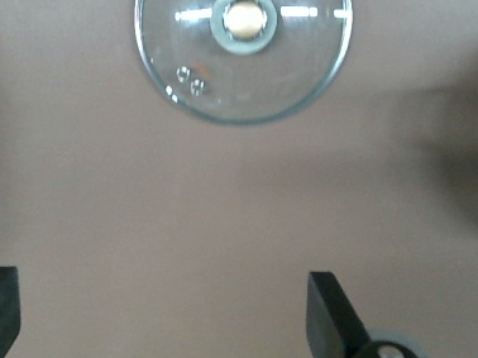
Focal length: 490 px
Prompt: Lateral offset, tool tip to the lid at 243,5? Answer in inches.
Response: Right 2.4 inches.

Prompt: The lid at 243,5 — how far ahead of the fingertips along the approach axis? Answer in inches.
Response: About 14.5 inches.

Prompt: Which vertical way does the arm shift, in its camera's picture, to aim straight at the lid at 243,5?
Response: Up.

